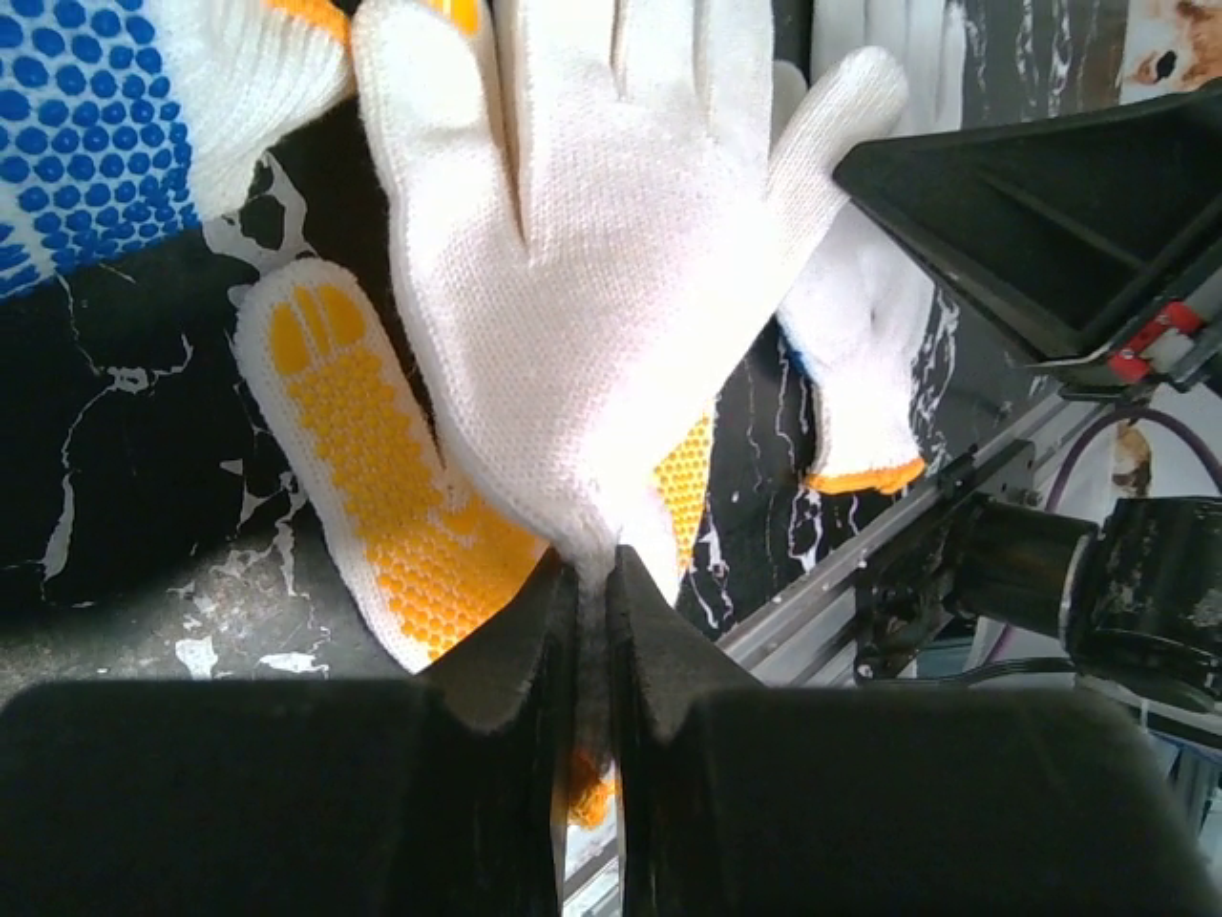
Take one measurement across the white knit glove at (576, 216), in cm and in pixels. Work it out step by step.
Real size: about 10.3 cm
Edge pixels: (357, 76), (757, 331)
Size in pixels = sqrt((757 - 357)^2 + (331 - 76)^2) = 474 px
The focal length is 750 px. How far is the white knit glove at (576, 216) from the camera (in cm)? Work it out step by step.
Depth = focal length * real size / size in pixels = 750 * 10.3 / 474 = 16.3 cm
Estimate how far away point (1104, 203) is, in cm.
18.5
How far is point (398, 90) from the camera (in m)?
0.14
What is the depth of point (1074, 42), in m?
0.41
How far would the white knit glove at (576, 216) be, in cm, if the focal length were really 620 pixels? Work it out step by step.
Depth = focal length * real size / size in pixels = 620 * 10.3 / 474 = 13.5 cm
